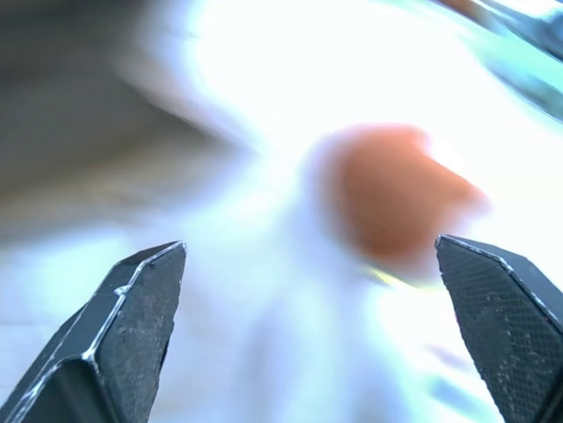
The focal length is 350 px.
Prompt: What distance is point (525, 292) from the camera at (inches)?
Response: roughly 2.6 in

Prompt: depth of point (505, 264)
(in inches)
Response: roughly 2.9 in

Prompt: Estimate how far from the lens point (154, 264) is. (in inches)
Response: roughly 3.2 in

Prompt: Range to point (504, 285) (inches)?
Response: roughly 2.9 in

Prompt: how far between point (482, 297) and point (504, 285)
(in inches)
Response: roughly 0.4 in

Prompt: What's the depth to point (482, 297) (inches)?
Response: roughly 3.2 in

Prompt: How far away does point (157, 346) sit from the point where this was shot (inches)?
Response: roughly 3.2 in

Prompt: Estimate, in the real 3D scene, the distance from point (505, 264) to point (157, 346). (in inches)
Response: roughly 3.2 in

